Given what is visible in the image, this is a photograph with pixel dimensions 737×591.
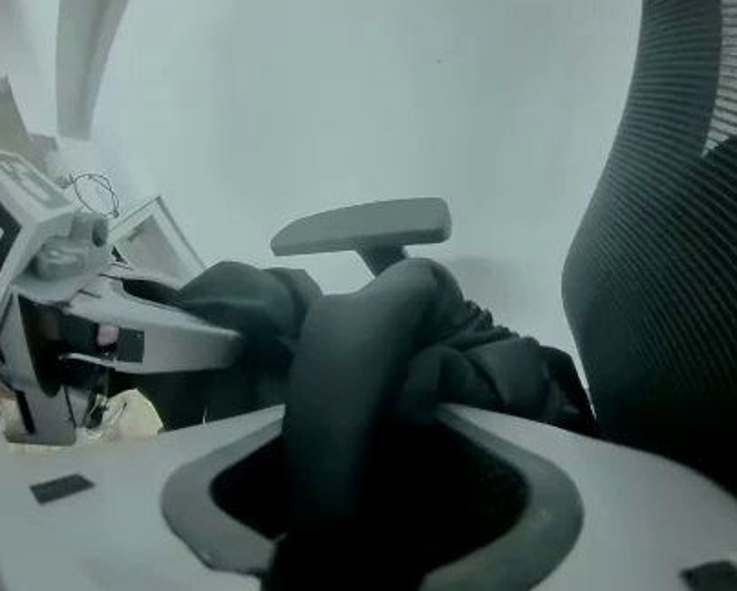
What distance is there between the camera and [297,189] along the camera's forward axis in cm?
56.9

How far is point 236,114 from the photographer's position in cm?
49.0

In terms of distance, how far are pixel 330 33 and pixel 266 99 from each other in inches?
7.71

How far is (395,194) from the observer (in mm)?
456

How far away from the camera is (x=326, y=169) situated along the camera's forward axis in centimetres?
48.9

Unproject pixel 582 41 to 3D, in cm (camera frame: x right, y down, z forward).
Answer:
(23.3, -26.7, 17.4)

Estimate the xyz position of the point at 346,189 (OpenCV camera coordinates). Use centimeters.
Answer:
(-4.3, -20.2, 50.3)

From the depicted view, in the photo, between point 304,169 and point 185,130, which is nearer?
point 304,169

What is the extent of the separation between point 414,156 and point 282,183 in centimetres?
33.0

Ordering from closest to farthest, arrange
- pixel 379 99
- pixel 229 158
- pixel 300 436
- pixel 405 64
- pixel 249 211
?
pixel 300 436 → pixel 405 64 → pixel 379 99 → pixel 229 158 → pixel 249 211

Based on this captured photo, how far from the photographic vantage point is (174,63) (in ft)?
1.49

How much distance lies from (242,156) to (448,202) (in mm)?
497

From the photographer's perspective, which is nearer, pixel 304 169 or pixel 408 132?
pixel 408 132

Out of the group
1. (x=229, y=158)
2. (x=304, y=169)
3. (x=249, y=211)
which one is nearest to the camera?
(x=304, y=169)

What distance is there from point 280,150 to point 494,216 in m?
0.44

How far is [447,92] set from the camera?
29.4cm

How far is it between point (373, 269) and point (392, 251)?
0.126 feet

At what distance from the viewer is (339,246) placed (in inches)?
12.75

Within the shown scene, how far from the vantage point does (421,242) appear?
280 millimetres

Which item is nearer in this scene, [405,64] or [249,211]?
[405,64]

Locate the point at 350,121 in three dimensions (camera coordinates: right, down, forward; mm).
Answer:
(-32, -280, 393)

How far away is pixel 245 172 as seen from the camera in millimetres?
615

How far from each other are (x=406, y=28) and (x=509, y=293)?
0.46 meters
